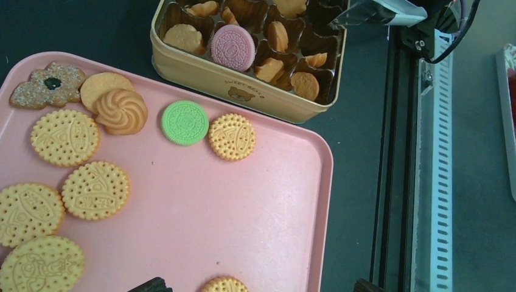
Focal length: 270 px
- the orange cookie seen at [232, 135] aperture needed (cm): 5
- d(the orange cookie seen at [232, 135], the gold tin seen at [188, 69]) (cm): 7
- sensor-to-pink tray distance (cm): 25
